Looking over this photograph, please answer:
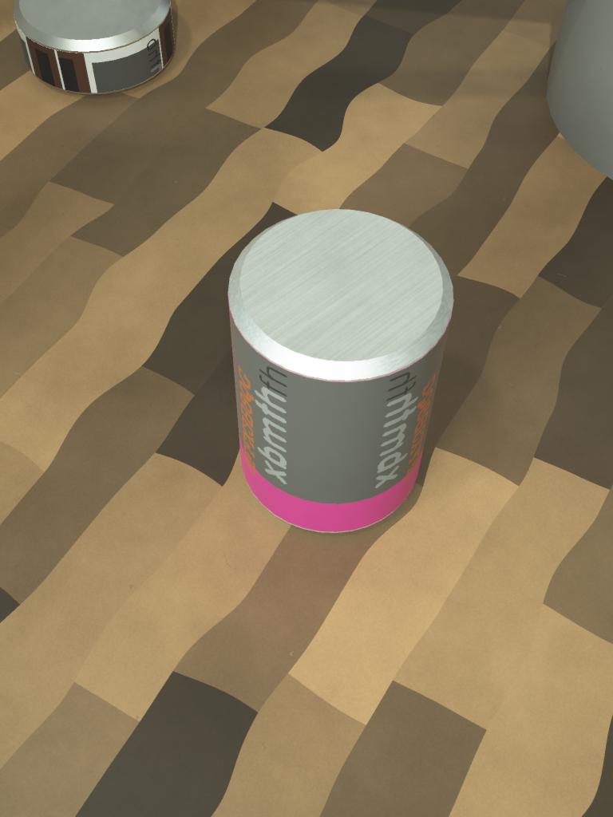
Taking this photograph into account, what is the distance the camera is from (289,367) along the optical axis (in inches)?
11.88

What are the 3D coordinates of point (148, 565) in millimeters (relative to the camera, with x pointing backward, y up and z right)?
(-379, -61, -61)

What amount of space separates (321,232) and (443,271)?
4.3 centimetres

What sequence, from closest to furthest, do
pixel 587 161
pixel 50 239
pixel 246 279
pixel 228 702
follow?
pixel 246 279, pixel 228 702, pixel 50 239, pixel 587 161

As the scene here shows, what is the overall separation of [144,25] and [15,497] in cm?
27.1

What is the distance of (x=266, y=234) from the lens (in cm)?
32.9

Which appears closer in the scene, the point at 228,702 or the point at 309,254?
the point at 309,254

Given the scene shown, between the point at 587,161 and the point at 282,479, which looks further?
the point at 587,161

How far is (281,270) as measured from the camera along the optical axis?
31.9 centimetres

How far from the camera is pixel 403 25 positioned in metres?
0.579

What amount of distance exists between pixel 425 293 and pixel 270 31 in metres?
0.323

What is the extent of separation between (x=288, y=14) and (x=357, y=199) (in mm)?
161

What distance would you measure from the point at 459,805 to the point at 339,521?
0.109 m

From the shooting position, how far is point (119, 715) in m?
0.346

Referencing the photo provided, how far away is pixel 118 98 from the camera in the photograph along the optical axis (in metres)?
0.537

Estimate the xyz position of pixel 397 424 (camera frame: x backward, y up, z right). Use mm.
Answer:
(-331, -6, 31)

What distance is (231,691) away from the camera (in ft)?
1.154

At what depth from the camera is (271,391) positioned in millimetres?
317

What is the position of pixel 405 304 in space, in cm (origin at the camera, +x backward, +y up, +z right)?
(-31.2, 3.3, 3.2)

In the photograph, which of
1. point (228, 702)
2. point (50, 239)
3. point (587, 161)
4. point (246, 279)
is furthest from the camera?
point (587, 161)

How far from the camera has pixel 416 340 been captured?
0.998 feet

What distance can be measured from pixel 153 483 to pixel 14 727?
107 millimetres

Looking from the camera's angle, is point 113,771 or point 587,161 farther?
point 587,161
